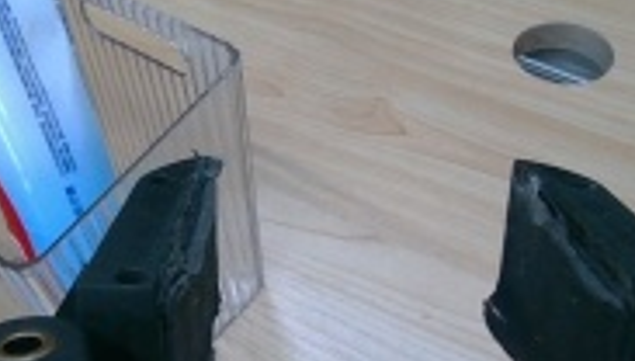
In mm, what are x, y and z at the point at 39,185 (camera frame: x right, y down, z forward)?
(-91, 2, 243)

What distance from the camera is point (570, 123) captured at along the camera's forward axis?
1.171 feet

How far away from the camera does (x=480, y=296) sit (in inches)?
11.67

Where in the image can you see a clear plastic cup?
(88, 105)

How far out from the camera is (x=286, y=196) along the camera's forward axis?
1.111ft

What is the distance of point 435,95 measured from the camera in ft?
1.236

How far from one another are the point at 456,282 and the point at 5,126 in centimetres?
17.7

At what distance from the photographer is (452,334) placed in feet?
0.937

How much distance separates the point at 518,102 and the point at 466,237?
8.9 cm

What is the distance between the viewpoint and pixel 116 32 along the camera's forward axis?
27.3 cm

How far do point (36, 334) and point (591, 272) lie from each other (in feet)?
0.191

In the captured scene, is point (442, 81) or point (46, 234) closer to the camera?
point (46, 234)

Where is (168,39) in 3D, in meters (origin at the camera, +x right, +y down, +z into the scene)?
(-0.049, -0.046, 0.246)

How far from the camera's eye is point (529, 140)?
1.153 ft

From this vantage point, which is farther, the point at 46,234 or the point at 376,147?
the point at 376,147

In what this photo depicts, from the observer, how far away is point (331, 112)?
1.223 feet

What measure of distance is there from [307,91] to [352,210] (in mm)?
82

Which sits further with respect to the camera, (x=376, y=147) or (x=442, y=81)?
(x=442, y=81)
